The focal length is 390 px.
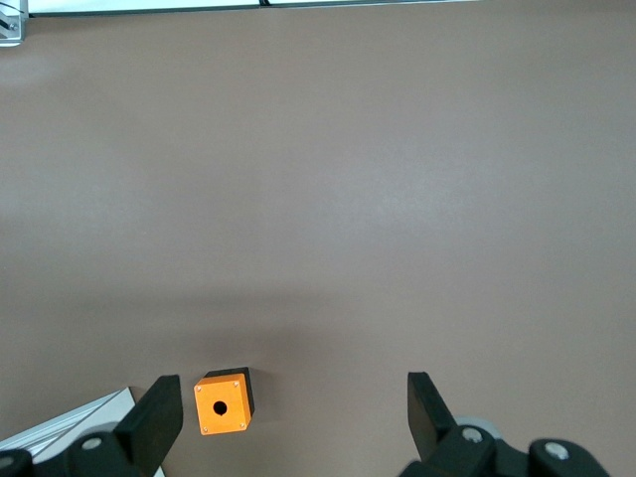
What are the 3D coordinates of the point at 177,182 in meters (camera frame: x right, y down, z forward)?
(-0.240, -0.097, 0.645)

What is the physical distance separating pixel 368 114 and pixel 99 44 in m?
0.47

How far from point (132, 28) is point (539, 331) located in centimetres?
84.2

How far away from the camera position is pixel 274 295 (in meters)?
0.64

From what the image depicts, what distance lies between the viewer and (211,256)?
64.4 cm

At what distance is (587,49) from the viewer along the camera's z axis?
604 mm

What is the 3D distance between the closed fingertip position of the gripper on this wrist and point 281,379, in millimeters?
511

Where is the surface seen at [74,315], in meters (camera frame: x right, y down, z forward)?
(-0.426, 0.131, 0.659)

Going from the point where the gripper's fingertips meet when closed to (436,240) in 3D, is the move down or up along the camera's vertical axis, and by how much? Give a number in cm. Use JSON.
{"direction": "up", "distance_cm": 5.8}

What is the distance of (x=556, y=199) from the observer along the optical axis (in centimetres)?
61.1

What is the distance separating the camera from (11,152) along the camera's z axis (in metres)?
0.66

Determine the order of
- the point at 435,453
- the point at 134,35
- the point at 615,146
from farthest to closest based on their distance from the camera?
the point at 134,35, the point at 615,146, the point at 435,453

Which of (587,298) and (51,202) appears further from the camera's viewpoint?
(51,202)

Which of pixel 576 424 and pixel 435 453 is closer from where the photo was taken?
pixel 435 453

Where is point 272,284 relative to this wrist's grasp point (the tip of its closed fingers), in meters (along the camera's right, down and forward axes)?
(-0.068, 0.014, 0.476)

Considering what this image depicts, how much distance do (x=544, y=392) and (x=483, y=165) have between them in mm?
381

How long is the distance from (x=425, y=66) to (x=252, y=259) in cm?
42.4

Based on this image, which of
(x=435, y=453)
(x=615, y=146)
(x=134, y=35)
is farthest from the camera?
(x=134, y=35)

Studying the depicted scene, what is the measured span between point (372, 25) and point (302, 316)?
19.31 inches

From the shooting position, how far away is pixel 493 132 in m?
0.61

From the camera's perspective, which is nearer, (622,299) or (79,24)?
(622,299)

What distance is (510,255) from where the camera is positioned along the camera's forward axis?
61.7 cm

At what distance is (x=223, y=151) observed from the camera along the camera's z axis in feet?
2.10

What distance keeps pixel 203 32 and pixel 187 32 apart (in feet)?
0.09

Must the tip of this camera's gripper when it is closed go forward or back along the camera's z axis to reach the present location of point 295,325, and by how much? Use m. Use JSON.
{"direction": "forward", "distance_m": 0.475}

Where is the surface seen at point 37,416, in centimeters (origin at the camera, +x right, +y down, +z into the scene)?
(-49.5, 30.9, 66.6)

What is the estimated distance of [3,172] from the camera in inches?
26.02
